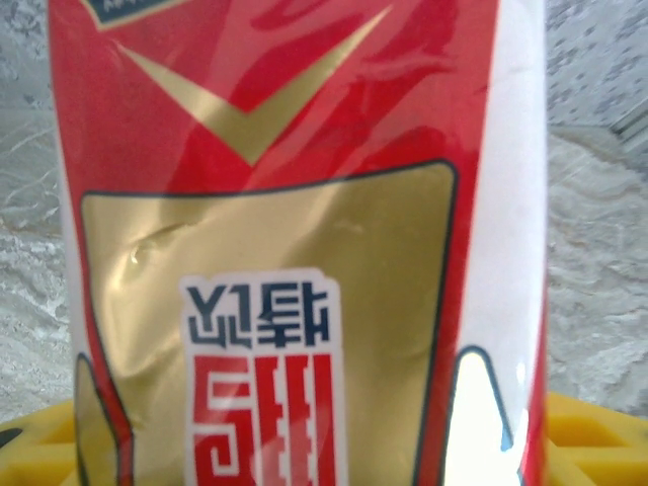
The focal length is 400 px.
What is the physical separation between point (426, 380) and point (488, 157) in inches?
1.32

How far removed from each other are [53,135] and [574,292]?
605 mm

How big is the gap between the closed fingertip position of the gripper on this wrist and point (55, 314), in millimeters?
324

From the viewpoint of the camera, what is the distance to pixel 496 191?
0.191ft

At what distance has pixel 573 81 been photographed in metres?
0.547

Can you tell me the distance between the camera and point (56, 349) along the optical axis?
1.028ft

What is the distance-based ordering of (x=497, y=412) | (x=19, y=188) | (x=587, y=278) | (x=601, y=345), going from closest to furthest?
1. (x=497, y=412)
2. (x=19, y=188)
3. (x=601, y=345)
4. (x=587, y=278)

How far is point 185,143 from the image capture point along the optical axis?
0.192 ft

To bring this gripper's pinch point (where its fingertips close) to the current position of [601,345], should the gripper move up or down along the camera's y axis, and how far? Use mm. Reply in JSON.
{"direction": "down", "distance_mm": 85}

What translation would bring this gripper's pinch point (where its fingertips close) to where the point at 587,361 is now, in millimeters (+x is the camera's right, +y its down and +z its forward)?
(293, 100, 354)

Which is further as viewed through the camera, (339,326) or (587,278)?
(587,278)

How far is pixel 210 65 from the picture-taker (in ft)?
0.193

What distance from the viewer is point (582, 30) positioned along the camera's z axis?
0.464 meters

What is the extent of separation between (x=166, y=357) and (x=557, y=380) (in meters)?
0.477

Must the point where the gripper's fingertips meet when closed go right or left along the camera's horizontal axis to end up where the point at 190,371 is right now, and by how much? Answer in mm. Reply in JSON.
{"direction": "left", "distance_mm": 21}

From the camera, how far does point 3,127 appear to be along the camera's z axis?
1.240 feet

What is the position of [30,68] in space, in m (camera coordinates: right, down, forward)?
(-0.278, -0.163, 0.366)

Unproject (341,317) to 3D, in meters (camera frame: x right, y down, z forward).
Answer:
(0.002, 0.011, 0.057)

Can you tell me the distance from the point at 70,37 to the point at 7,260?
358mm

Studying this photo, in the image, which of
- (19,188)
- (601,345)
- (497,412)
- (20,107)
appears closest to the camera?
(497,412)

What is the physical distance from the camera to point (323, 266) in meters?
0.057

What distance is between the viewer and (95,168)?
0.060 m

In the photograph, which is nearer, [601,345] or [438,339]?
[438,339]

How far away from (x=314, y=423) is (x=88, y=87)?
0.198 ft

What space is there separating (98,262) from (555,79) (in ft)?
2.069

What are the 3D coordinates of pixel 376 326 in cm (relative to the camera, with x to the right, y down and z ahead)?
(0.7, 1.2, 5.7)

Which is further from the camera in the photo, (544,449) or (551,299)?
(551,299)
